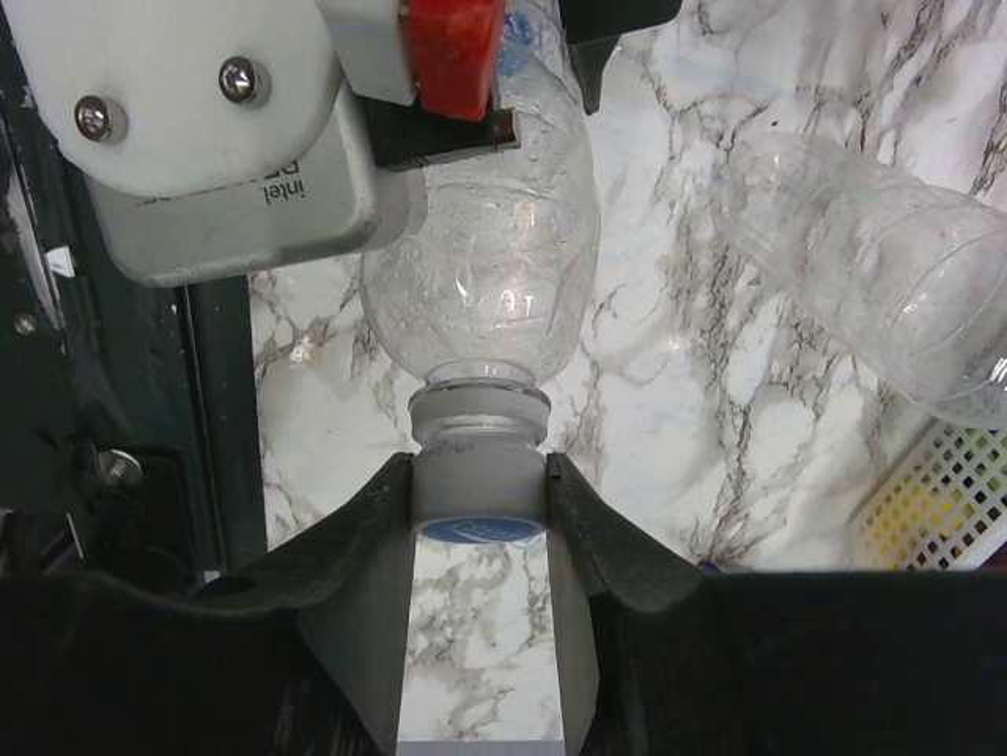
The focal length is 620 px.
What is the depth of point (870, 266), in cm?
20.6
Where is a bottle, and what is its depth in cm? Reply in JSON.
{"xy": [892, 259], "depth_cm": 19.9}
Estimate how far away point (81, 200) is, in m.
0.293
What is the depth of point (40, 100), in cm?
7.5
